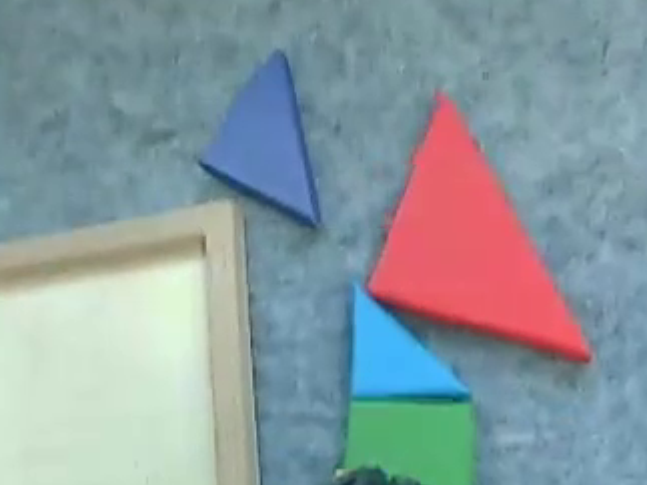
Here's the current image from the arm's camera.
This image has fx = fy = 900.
### If you stretched a string from the spot at (303, 61) straight to the spot at (247, 61), how long would it be? Round it.
The distance separating the spot at (303, 61) and the spot at (247, 61) is roughly 2 cm.

### The spot at (251, 165) and the spot at (385, 413): which one is nearer to the camera?
Between the spot at (251, 165) and the spot at (385, 413), the lens is nearest to the spot at (385, 413).

### Compute the depth of the spot at (247, 61) in camera coordinates. Round it.
In this image, the depth of the spot at (247, 61) is roughly 32 cm.

### Compute the depth of the spot at (303, 61) in camera coordinates. Round it.
The camera is separated from the spot at (303, 61) by 31 cm.

### Could you estimate how far the spot at (387, 215) is from the camera? Round it.
From the lens, the spot at (387, 215) is about 28 cm away.

